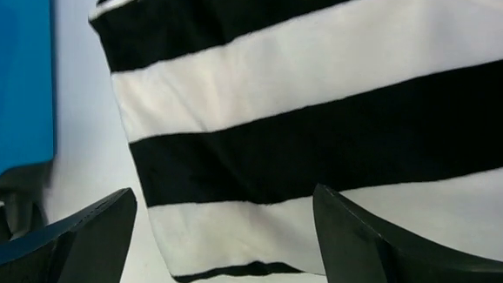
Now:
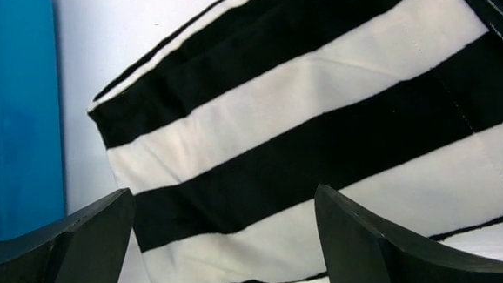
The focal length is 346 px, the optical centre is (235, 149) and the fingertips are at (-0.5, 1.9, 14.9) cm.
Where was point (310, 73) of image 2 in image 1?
[424, 11]
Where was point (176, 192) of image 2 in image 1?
[199, 144]
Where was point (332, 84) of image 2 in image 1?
[454, 32]
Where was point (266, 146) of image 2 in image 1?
[337, 106]
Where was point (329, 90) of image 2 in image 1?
[447, 40]
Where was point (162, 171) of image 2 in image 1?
[183, 112]
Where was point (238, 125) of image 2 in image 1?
[301, 70]
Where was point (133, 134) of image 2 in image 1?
[149, 58]
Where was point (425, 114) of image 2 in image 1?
out of view
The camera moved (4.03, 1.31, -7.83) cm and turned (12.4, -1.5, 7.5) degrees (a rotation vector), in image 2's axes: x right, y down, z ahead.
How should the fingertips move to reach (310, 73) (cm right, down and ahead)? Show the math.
In image 1: (424, 11)
Lens distortion: small
Without the rotation = (424, 11) rotated by (-12.4, 1.5, -7.5) degrees = (409, 68)
Disparity in x = 409 - 310 = 99 px
Pixels from centre = 409 - 235 = 174 px
Depth = (focal length * move right - pixels from centre * move ahead) / disparity = (346 * 4.03 - 174 * (-7.83)) / 99 = (1394.38 - (-1362.42)) / 99 = 2756.8 / 99 = 27.8 cm
Right of the camera = (x - centre x) * depth / focal length = (310 - 235) * 27.8 / 346 = 6.0 cm
Down from the camera = (y - centre y) * depth / focal length = (73 - 149) * 27.8 / 346 = -6.1 cm
Offset = (right, down, depth) - fingertips = (6.0, -6.1, 27.8) - (-0.5, 1.9, 14.9) = (6.5, -8.0, 12.9) cm
Between the fingers? no
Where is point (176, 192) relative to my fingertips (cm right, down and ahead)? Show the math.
In image 1: (199, 144)
Lens distortion: small
Without the rotation = (199, 144) rotated by (-12.4, 1.5, -7.5) degrees = (212, 224)
Disparity in x = 212 - 176 = 36 px
Pixels from centre = 212 - 235 = -23 px
Depth = (focal length * move right - pixels from centre * move ahead) / disparity = (346 * 4.03 - (-23) * (-7.83)) / 36 = (1394.38 - 180.09) / 36 = 1214.29 / 36 = 33.7 cm
Right of the camera = (x - centre x) * depth / focal length = (176 - 235) * 33.7 / 346 = -5.7 cm
Down from the camera = (y - centre y) * depth / focal length = (192 - 149) * 33.7 / 346 = 4.2 cm
Offset = (right, down, depth) - fingertips = (-5.7, 4.2, 33.7) - (-0.5, 1.9, 14.9) = (-5.2, 2.3, 18.8) cm
Between the fingers? no
